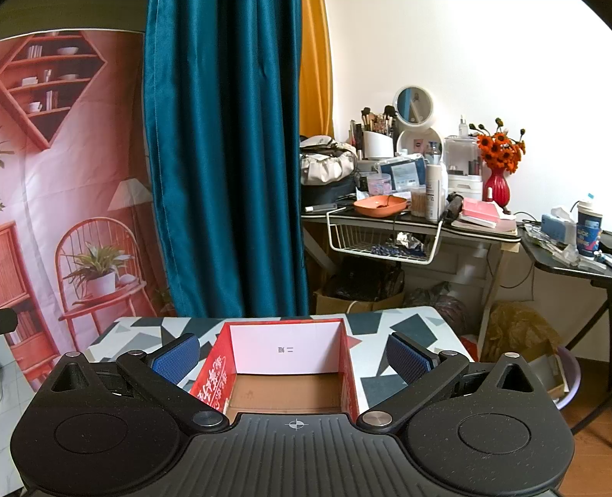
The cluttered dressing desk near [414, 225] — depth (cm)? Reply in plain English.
I'd say 73.0 cm.
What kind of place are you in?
It is an indoor room with curtains, a printed backdrop and cluttered furniture.
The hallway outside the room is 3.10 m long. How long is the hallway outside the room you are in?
3.10 m
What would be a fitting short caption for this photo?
Gripper facing an open box indoors
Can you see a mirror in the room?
Yes, there is a round mirror on the cluttered desk.
